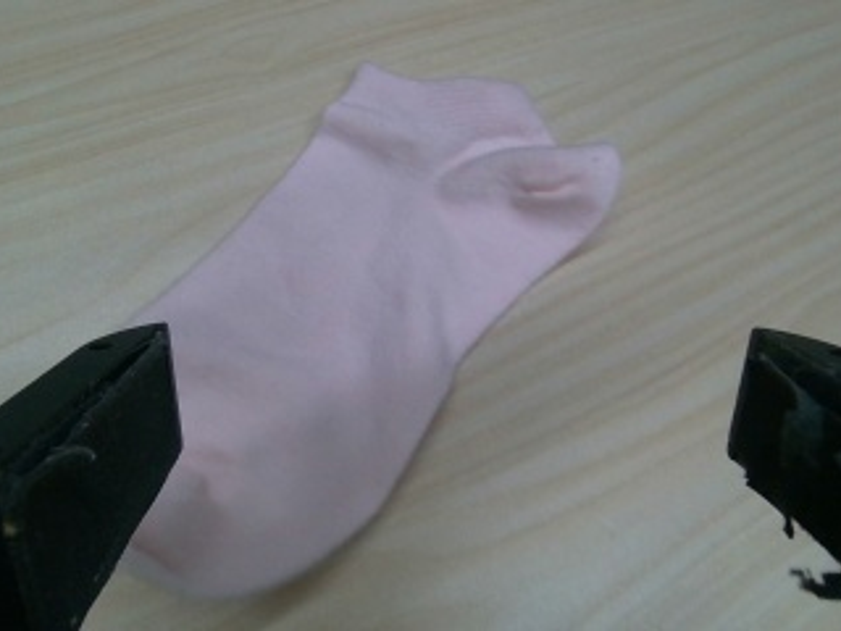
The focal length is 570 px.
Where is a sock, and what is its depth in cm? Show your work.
Location: (432, 203)
Edges: (138, 568), (510, 84)
Apparent size = √((510 − 138)² + (568 − 84)²) = 610 px
True size ≈ 18.2 cm
Distance from the camera = focal length × true size / apparent size = 570 × 18.2 / 610 = 17.0 cm
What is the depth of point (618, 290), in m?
0.183
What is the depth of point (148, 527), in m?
0.140
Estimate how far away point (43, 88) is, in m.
0.174
